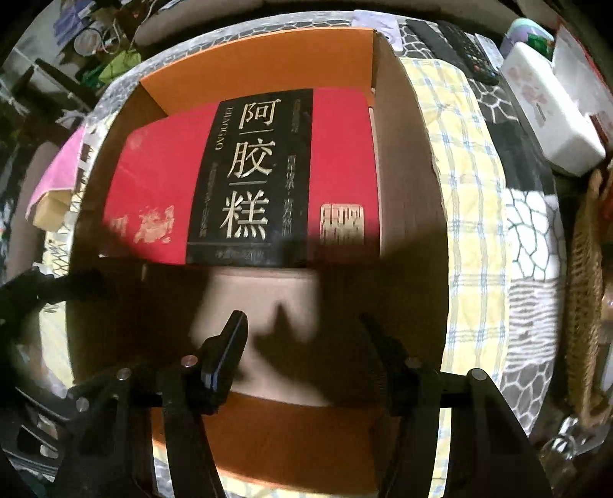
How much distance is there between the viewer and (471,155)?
176mm

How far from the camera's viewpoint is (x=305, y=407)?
6.44 inches

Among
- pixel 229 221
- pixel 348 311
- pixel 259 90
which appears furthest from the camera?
pixel 259 90

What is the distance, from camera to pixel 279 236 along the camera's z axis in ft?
0.347

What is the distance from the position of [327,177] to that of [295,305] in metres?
0.106

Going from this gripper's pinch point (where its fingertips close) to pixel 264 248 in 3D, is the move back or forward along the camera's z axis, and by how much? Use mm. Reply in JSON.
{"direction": "back", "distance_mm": 23}

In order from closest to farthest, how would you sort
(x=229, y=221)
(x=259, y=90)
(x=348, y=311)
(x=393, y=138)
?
1. (x=229, y=221)
2. (x=393, y=138)
3. (x=348, y=311)
4. (x=259, y=90)

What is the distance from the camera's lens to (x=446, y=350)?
0.511ft

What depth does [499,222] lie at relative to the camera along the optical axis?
162 mm

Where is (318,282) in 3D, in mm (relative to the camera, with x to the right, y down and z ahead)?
(13, 21, 180)

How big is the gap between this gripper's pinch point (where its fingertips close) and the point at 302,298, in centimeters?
5.1

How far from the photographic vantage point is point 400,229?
140mm

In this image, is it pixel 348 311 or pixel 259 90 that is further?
pixel 259 90

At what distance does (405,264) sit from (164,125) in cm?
19.9

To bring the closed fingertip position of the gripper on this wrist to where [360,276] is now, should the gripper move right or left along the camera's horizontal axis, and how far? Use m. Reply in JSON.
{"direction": "right", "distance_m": 0.044}

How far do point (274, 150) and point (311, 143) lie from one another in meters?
0.020

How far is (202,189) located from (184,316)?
0.428ft

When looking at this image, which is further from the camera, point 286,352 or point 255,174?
point 286,352

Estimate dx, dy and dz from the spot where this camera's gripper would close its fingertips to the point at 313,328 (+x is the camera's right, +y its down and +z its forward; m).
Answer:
(0.008, 0.020, 0.046)

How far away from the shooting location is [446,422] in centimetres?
14.2

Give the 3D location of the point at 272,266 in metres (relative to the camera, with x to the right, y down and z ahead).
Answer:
(-0.013, 0.005, 0.105)

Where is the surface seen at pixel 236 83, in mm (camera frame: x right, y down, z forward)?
(-63, -169, 182)

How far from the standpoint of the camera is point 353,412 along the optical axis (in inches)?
6.01

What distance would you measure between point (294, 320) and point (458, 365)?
147 mm

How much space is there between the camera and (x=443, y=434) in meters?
0.140

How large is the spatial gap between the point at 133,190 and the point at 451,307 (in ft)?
0.849
